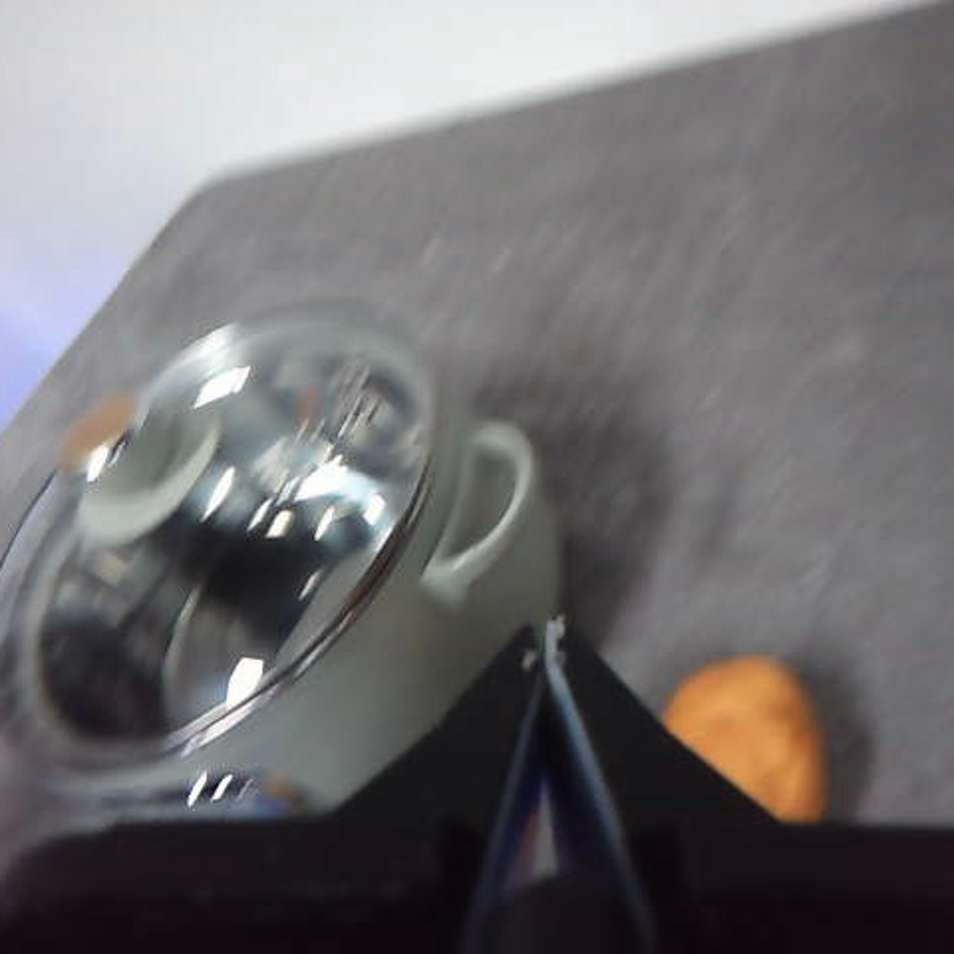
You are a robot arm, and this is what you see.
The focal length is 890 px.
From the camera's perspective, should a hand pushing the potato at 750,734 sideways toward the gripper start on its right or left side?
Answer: Right
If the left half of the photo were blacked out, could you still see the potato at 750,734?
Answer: Yes
